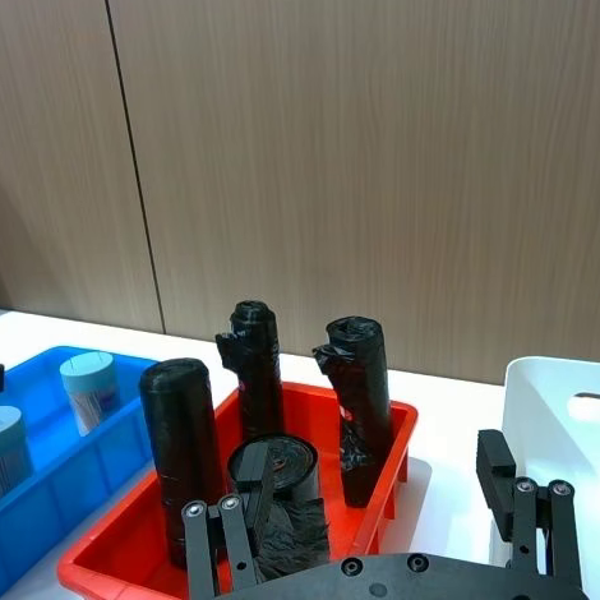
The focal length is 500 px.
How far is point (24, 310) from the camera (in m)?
0.826
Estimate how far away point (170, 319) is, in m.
0.742
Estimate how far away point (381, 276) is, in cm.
61.3
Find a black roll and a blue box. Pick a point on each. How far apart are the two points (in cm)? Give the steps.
Black roll: pixel (176, 395), depth ≈ 32.5 cm
Blue box: pixel (79, 471), depth ≈ 40.6 cm
Gap across the image ≈ 13.5 cm
Depth gap = 40.6 - 32.5 = 8.1 cm
Straight-line distance = sqrt(gap across the image^2 + depth gap^2) = sqrt(13.5^2 + 8.1^2) = 15.7 cm
